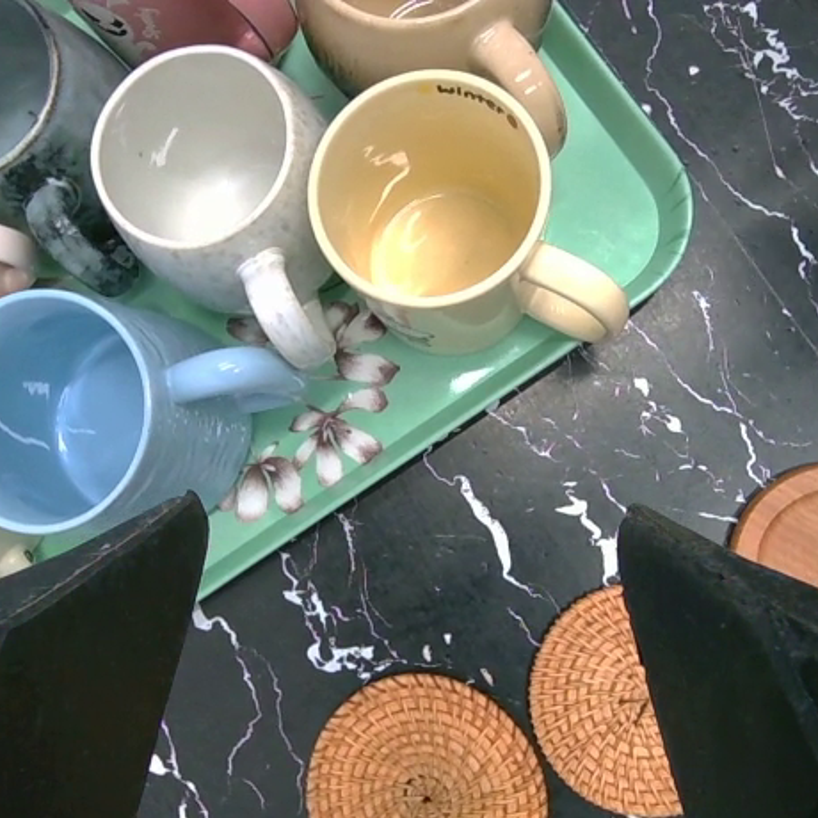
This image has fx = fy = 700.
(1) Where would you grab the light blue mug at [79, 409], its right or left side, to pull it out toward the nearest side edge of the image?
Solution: left
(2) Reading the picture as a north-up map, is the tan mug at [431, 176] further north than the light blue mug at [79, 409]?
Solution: yes
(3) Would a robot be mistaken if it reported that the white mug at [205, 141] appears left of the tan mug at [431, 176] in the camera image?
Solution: no
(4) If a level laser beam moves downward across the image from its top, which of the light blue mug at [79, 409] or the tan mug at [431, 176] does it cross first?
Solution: the tan mug
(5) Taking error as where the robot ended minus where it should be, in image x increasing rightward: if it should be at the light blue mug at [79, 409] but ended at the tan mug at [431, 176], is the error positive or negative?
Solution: positive
